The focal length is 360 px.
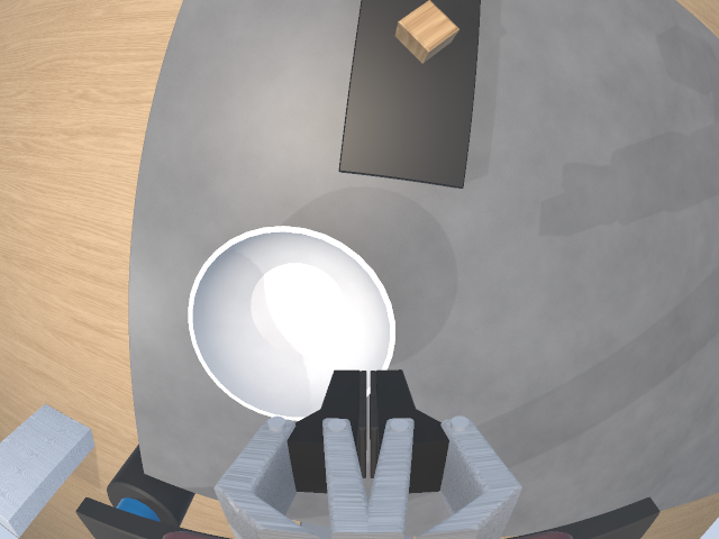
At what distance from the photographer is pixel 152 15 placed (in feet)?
2.870

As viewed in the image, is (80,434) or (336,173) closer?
(336,173)

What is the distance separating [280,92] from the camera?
19.6 cm

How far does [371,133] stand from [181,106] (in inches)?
5.04

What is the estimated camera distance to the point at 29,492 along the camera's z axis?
798 millimetres

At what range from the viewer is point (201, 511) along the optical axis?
4.612ft

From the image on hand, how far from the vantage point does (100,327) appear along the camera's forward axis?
45.53 inches

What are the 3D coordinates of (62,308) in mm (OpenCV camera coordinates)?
(-1258, 164, 1141)

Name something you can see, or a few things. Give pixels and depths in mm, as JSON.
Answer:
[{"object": "bowl", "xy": [288, 319], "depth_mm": 227}, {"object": "block", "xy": [426, 32], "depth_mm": 148}, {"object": "box", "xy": [410, 98], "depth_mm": 177}]

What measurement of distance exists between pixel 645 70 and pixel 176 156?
350 millimetres

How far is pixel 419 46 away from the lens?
6.09 inches

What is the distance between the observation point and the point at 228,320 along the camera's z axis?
0.707ft

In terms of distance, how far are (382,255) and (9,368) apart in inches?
89.38

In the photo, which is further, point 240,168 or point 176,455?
point 176,455

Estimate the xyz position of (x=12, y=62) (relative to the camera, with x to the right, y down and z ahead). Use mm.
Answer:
(-1574, -942, 867)

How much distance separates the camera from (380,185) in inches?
8.27

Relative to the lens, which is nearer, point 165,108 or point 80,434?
point 165,108

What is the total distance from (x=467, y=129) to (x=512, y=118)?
4.5cm
